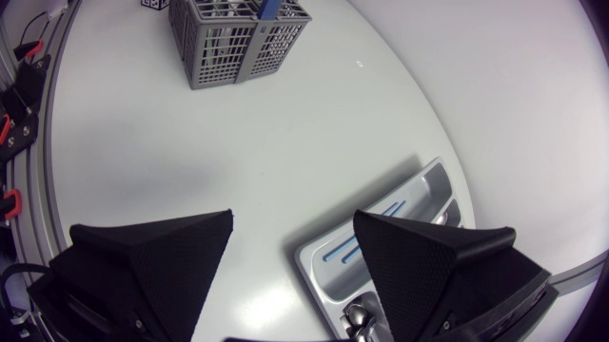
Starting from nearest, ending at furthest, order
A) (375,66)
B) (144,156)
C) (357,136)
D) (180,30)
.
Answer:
(144,156), (180,30), (357,136), (375,66)

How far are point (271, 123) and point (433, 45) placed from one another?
0.604m

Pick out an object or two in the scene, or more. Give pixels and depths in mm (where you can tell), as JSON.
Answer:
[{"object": "basket", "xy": [229, 47], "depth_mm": 218}, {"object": "tray", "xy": [409, 194]}]

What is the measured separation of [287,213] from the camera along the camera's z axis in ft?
0.852

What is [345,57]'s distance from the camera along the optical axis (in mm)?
454

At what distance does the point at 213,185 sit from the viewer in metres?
0.232

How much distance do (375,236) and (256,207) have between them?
0.603 feet

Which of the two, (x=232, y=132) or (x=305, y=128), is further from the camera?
(x=305, y=128)

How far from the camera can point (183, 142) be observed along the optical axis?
0.764 feet

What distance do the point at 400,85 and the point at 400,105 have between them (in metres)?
0.097

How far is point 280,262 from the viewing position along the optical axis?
23.2 centimetres

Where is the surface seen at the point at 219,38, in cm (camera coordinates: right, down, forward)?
(-8.0, -12.8, 19.2)

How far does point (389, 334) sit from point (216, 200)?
11.95 inches

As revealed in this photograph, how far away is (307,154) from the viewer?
305mm

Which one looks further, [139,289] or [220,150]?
[220,150]

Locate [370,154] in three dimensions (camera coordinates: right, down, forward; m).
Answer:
(0.131, -0.010, 0.363)

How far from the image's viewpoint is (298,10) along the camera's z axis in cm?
23.1

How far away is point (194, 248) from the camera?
6.9cm
